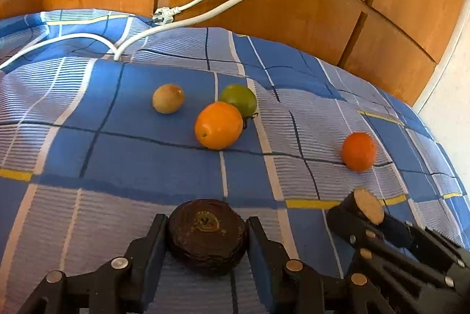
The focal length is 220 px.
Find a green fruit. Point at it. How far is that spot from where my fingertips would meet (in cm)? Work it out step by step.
Where the fingertips would meet: at (205, 220), depth ≈ 13.1 cm
Green fruit: at (239, 98), depth ≈ 18.1 cm
Ahead = object depth - fingertip depth = 18.1 - 13.1 = 5.0 cm
Right of the fingertips ≈ 2.8 cm
Down from the fingertips ≈ -8.8 cm
Distance = √(ahead² + right² + down²) = √(5.0² + 2.8² + (-8.8)²) = 10.5 cm
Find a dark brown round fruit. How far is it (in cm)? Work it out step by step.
Position in the image: (207, 241)
Edges: (172, 211), (242, 256)
Span in the image = √((242 - 172)² + (256 - 211)²) = 83 px
True span ≈ 4.1 cm
Distance from the camera = focal length · true span / span in the image = 220 · 4.1 / 83 = 10.9 cm
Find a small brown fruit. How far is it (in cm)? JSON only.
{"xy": [168, 98], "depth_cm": 17.6}
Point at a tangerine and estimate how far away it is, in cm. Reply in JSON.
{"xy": [358, 152], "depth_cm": 17.3}
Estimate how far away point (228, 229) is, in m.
0.106
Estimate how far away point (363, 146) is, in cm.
17.2
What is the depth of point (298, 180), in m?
0.166
